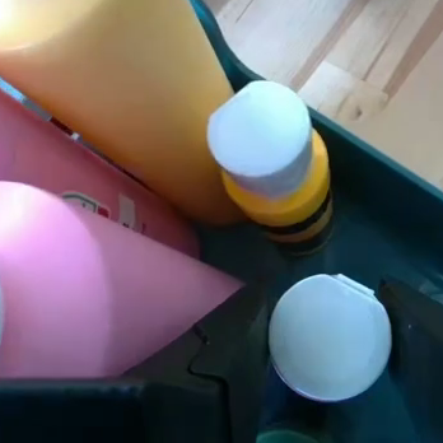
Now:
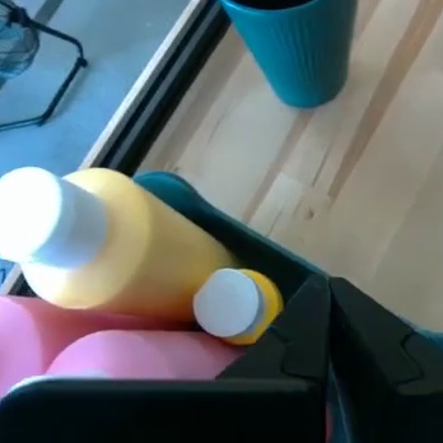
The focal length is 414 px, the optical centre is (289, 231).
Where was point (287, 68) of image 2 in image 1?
out of view
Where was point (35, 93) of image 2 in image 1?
hidden
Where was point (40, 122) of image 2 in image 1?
hidden
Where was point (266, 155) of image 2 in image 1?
[309, 39]
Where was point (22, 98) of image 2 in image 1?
hidden
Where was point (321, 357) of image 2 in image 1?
on the gripper
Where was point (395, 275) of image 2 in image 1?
out of view
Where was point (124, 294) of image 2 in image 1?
[87, 47]
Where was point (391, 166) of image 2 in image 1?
out of view
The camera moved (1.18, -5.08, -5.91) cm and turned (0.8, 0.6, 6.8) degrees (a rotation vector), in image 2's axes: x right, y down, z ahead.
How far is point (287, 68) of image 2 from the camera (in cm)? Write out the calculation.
Same point in image 1: out of view, so can't triangulate
Depth ≈ 23.8 cm
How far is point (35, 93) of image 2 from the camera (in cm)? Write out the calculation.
Same point in image 1: hidden, so can't triangulate
Depth ≈ 140.9 cm
